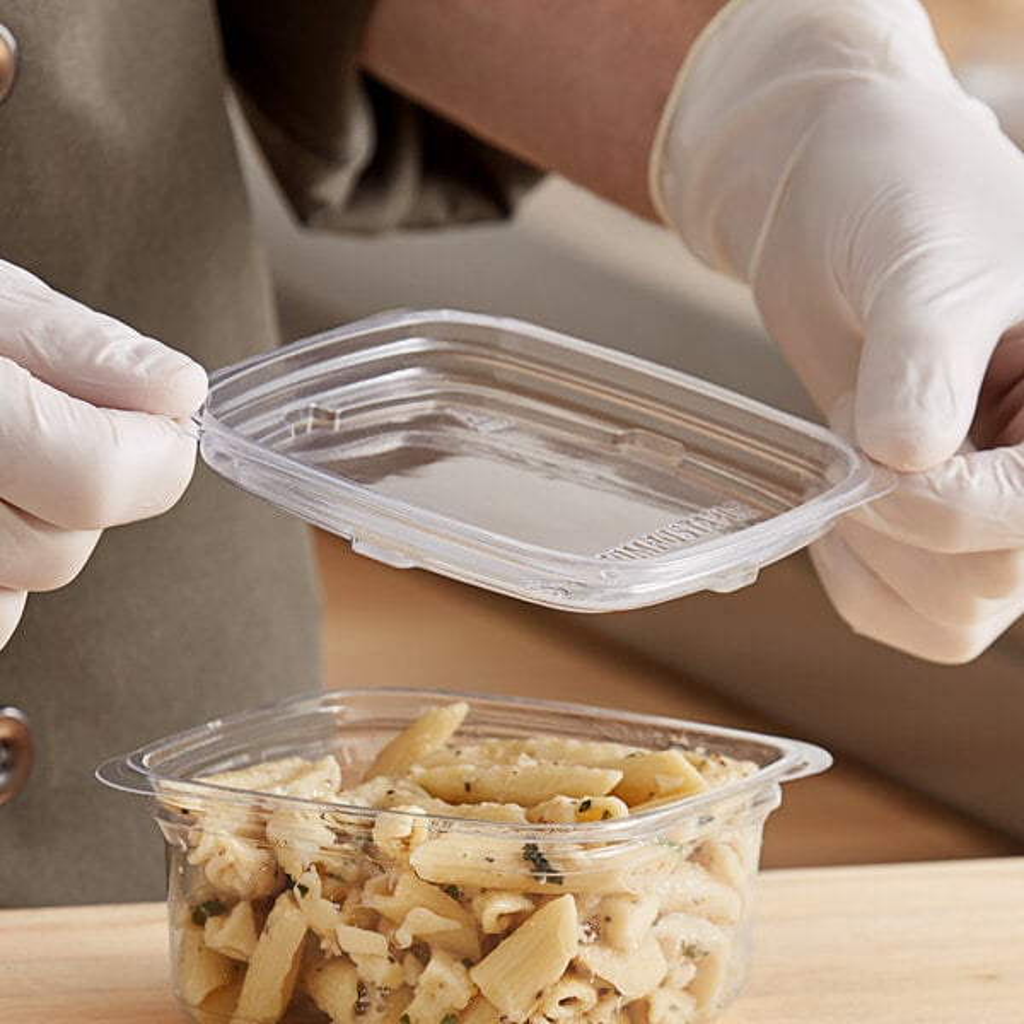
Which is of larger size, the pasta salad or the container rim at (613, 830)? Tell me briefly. The container rim is bigger.
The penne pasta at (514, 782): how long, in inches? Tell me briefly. It measures roughly 1.6 inches.
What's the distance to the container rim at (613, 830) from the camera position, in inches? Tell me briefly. About 21.5 inches.
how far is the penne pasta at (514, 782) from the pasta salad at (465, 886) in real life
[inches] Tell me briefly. About 1.4 inches apart.
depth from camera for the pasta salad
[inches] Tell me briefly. Maybe 21.5 inches.
